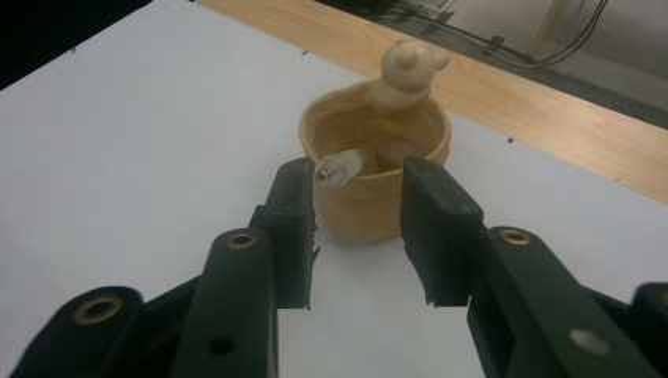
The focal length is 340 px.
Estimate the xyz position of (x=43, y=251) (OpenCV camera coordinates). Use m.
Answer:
(-0.197, 0.042, 0.230)

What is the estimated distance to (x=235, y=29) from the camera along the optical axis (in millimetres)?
356

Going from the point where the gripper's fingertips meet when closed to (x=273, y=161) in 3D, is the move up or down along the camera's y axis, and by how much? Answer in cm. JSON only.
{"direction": "up", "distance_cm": 2.7}

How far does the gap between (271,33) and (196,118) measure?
0.493 ft

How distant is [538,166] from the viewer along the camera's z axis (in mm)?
251

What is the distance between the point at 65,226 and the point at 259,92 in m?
0.179

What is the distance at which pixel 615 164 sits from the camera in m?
0.278

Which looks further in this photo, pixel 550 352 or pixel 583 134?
pixel 583 134

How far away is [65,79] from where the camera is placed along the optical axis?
32.5cm

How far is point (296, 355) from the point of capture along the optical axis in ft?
0.628

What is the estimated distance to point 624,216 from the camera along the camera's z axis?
0.225 meters

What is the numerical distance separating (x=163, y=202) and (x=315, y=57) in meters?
0.188

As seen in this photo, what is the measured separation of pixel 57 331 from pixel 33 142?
31.5 cm

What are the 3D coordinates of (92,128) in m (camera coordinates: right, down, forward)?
(-0.206, -0.052, 0.290)

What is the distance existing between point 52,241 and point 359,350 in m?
0.219

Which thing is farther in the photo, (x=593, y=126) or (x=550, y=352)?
(x=593, y=126)

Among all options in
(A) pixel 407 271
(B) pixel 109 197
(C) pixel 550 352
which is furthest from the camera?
(B) pixel 109 197

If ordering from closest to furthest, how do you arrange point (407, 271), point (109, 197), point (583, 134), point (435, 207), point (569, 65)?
point (435, 207), point (407, 271), point (109, 197), point (583, 134), point (569, 65)

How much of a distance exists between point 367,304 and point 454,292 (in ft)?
0.437

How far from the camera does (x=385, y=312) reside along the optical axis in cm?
20.1

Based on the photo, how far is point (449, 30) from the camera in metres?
1.518

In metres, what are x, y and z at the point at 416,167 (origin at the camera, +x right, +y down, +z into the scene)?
(0.023, -0.006, 0.097)

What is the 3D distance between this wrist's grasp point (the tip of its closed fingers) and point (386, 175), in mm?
50

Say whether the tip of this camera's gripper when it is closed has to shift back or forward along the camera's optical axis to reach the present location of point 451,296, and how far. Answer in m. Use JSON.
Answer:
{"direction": "back", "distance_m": 0.033}

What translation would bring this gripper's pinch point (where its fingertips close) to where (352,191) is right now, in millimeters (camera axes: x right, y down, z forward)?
(0, -5, 57)

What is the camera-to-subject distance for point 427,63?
0.167m

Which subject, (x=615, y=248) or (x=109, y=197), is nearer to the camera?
(x=615, y=248)
